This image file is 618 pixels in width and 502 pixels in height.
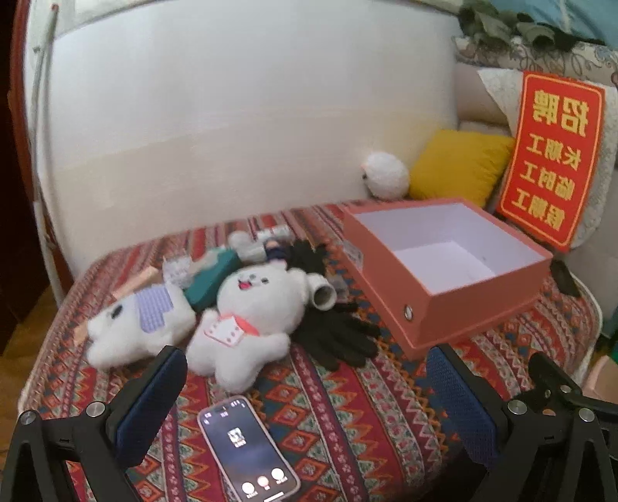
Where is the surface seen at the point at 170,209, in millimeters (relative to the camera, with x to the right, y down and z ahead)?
(-467, -171, 888)

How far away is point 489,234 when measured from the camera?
1.847ft

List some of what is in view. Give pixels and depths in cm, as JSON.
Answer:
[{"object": "white plush bear", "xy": [255, 305], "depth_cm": 40.1}, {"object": "lit phone", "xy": [247, 452], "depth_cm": 29.0}, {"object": "small grey tube", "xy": [323, 295], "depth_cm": 48.8}, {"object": "open salmon-pink box", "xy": [479, 305], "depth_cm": 38.2}]

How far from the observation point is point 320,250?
68.4cm

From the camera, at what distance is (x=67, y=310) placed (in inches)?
20.93

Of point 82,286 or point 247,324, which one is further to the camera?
point 82,286

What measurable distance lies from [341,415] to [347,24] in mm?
1122

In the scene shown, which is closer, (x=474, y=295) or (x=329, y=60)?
(x=474, y=295)

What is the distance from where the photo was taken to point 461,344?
41.6 cm

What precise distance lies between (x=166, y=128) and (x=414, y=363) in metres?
0.924

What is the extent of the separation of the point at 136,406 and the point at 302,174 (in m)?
0.974

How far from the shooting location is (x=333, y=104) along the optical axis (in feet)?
2.901

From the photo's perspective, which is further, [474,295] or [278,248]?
[278,248]

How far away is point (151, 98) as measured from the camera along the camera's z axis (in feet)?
2.309

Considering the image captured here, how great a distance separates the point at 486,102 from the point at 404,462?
110.0cm

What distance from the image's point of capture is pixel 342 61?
2.677ft

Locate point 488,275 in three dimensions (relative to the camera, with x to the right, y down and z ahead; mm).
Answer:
(422, 38, 568)

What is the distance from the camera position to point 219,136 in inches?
32.76
